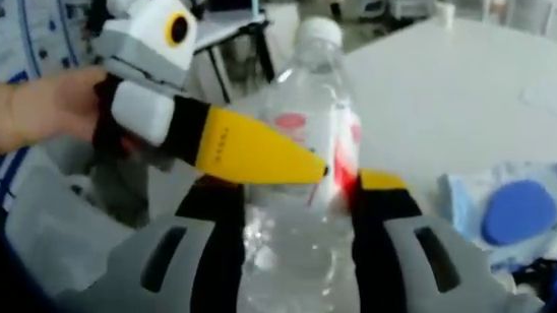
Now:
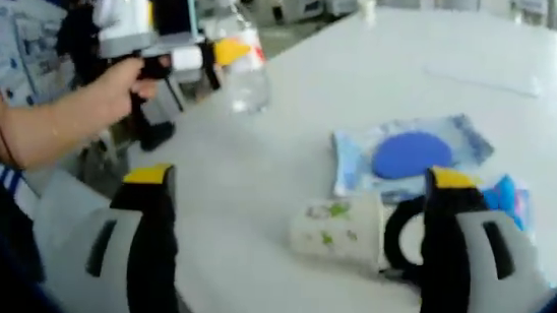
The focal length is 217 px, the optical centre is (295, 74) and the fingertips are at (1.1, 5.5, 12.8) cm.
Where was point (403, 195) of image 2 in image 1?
[509, 266]
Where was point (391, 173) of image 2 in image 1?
[503, 237]
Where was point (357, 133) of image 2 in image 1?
[468, 177]
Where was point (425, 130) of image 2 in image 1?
[534, 179]
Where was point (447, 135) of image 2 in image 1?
[552, 187]
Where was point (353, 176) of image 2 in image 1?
[462, 240]
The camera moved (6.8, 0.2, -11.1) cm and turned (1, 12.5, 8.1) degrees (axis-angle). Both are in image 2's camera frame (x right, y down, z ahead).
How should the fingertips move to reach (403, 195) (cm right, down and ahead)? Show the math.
Same point in image 1: (509, 266)
Lens distortion: too large to triangulate
Depth ≈ 19.4 cm
Right of the camera ≈ 12.1 cm
Down from the camera ≈ 13.6 cm
From the fingertips = (right, down, depth) − fingertips = (12.1, 13.6, 19.4) − (1.1, 5.5, 12.8) = (11.0, 8.1, 6.6) cm
Between the fingers? no
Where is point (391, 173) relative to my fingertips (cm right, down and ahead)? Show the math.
Same point in image 1: (503, 237)
Lens distortion: too large to triangulate
Depth ≈ 22.4 cm
Right of the camera ≈ 11.7 cm
Down from the camera ≈ 11.9 cm
From the fingertips = (right, down, depth) − fingertips = (11.7, 11.9, 22.4) − (1.1, 5.5, 12.8) = (10.6, 6.4, 9.6) cm
Between the fingers? no
